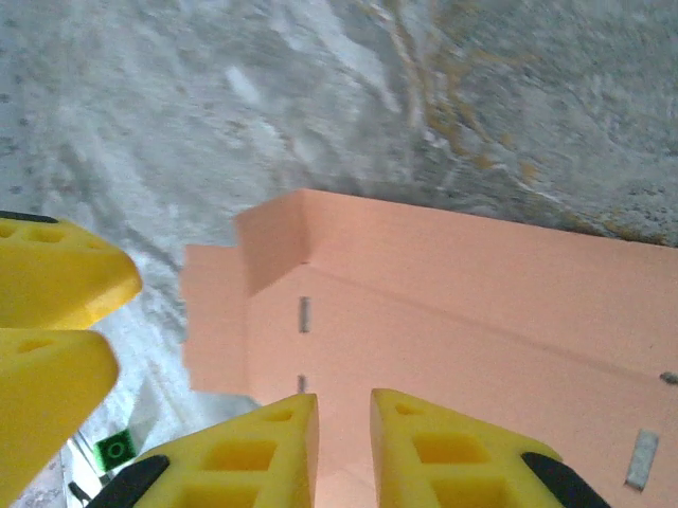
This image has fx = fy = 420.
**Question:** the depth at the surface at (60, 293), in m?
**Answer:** 0.132

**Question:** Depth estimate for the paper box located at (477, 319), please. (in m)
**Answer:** 0.152

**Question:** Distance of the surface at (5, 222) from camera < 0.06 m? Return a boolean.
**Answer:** false

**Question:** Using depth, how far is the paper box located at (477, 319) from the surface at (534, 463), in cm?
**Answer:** 9.4

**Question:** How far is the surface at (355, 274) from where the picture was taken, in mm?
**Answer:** 188

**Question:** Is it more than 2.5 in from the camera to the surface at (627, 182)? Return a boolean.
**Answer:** true

